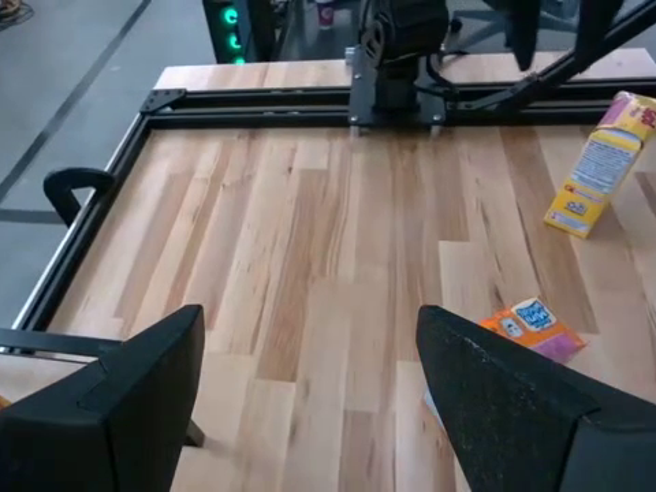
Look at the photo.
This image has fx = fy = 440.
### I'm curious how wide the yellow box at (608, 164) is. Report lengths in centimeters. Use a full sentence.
The span of the yellow box at (608, 164) from edge to edge is 4.5 centimetres.

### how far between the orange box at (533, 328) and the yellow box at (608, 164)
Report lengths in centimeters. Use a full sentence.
A string stretched from the orange box at (533, 328) to the yellow box at (608, 164) would measure 21.6 centimetres.

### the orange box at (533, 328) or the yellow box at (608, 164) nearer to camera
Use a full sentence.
Between the orange box at (533, 328) and the yellow box at (608, 164), the one closer to the camera is the orange box.

